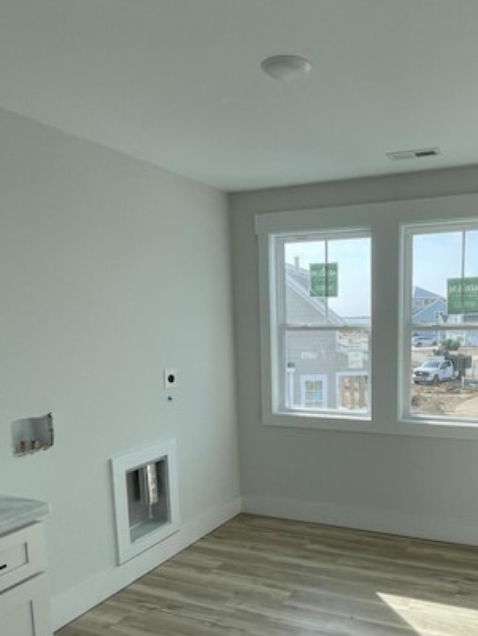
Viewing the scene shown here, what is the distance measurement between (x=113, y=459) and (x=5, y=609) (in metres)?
1.36

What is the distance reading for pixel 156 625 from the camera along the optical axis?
2.75 metres

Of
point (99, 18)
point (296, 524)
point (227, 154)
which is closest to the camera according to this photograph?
point (99, 18)

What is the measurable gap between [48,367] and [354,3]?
6.85ft

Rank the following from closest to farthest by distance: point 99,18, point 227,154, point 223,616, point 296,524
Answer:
point 99,18, point 223,616, point 227,154, point 296,524

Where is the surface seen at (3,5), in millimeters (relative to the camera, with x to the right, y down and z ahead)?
(-676, -910, 1934)

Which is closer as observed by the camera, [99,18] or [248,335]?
[99,18]

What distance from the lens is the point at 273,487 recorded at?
4195 millimetres

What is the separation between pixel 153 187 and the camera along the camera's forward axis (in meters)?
3.63

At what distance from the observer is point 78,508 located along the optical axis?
9.83 ft

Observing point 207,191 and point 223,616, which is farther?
point 207,191

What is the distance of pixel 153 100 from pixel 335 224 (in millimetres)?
1673

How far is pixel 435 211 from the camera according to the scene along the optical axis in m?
3.55

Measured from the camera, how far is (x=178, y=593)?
3061 millimetres

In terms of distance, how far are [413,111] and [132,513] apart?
279 cm

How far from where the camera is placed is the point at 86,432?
3087 millimetres

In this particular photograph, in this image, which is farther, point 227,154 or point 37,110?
point 227,154

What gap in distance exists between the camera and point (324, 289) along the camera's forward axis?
4051 millimetres

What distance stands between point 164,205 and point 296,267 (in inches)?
41.5

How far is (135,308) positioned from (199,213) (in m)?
0.94

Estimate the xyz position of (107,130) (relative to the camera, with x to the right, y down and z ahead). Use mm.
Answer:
(-618, -893, 3034)

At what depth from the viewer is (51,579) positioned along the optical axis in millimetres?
2817

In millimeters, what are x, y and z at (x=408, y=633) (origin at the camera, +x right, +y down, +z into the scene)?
(826, 1549, 2445)
